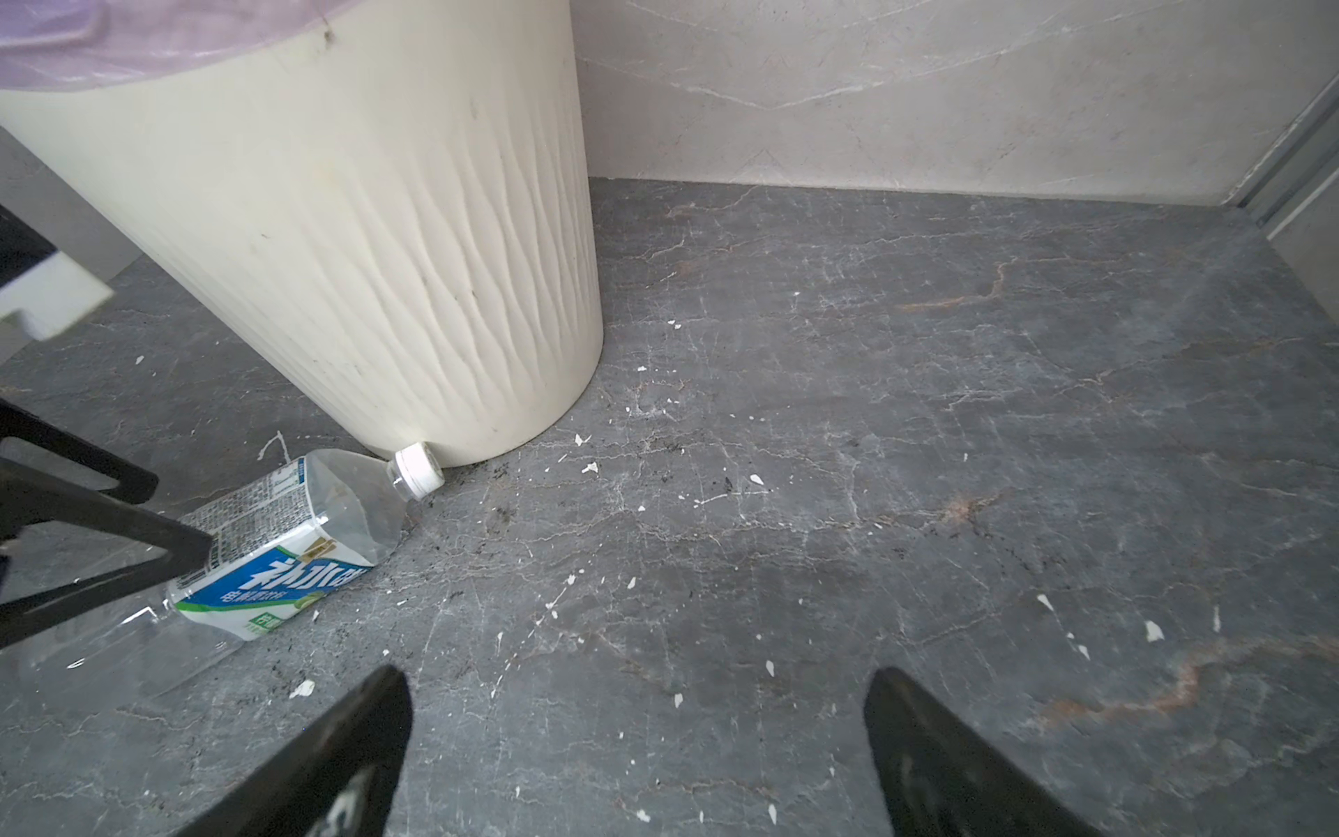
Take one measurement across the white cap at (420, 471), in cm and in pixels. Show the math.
True span ≈ 3.0 cm
Opposite edges: (406, 448), (432, 492)
Span in the image = sqrt((432 - 406)^2 + (492 - 448)^2) = 51 px
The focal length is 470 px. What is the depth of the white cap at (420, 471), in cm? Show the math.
Distance = focal length * true span / span in the image = 470 * 3.0 / 51 = 27.6 cm
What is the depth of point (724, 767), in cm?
22.3
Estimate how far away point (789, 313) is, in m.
0.39
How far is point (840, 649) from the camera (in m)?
0.25
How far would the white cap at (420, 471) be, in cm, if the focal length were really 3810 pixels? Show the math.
Distance = focal length * true span / span in the image = 3810 * 3.0 / 51 = 224.1 cm
